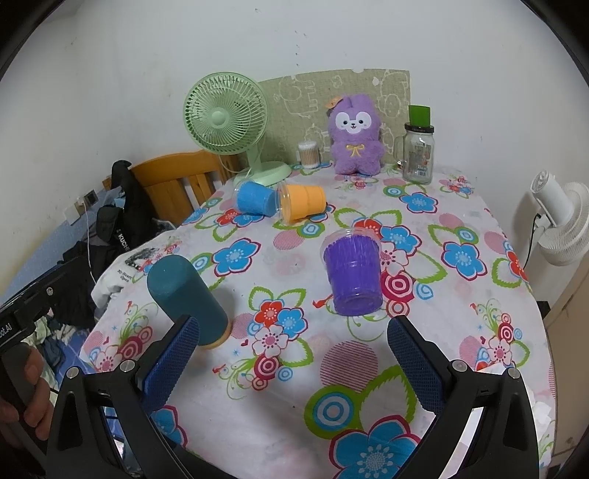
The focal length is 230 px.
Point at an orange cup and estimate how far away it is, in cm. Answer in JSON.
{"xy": [302, 203], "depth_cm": 38.2}
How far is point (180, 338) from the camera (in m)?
0.086
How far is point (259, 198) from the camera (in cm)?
42.4
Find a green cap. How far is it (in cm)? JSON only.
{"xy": [420, 115], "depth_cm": 36.6}
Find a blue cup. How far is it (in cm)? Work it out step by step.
Pixel: (256, 199)
Edge pixels: (236, 195), (278, 203)
Apparent size = sqrt((278 - 236)^2 + (203 - 195)^2) = 43 px
Actual size: about 8.6 cm
Depth = focal length * actual size / apparent size = 230 * 8.6 / 43 = 46.0 cm
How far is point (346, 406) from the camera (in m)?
0.169
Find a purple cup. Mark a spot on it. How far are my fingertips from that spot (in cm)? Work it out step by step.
Where the fingertips would meet: at (294, 314), depth: about 12.9 cm
Purple cup: at (353, 273), depth: about 22.7 cm
Forward = object depth - fingertip depth = 22.7 - 12.9 = 9.8 cm
Right of the fingertips: about 6.2 cm
Down from the fingertips: about -1.5 cm
Total distance = sqrt(forward^2 + right^2 + down^2) = sqrt(9.8^2 + 6.2^2 + (-1.5)^2) = 11.7 cm
